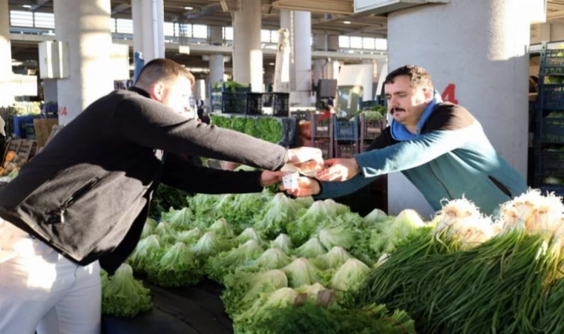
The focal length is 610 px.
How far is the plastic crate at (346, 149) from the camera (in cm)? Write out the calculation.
Edges: (334, 149), (358, 150)
Actual span ≈ 25.8 cm
Apparent span = √((358 - 334)² + (150 - 149)²) = 24 px
Depth = focal length × actual span / apparent span = 610 × 25.8 / 24 = 655.8 cm
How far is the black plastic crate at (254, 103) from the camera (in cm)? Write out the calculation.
Edges: (254, 92), (254, 115)
Actual span ≈ 31.8 cm
Apparent span = 115 - 92 = 23 px
Depth = focal length × actual span / apparent span = 610 × 31.8 / 23 = 843.4 cm
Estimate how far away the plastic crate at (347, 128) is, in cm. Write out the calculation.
Edges: (333, 128), (358, 128)
Actual span ≈ 26.4 cm
Apparent span = 358 - 333 = 25 px
Depth = focal length × actual span / apparent span = 610 × 26.4 / 25 = 644.2 cm
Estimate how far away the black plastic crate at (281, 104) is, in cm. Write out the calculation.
Edges: (280, 92), (280, 116)
Actual span ≈ 34.3 cm
Apparent span = 116 - 92 = 24 px
Depth = focal length × actual span / apparent span = 610 × 34.3 / 24 = 871.8 cm
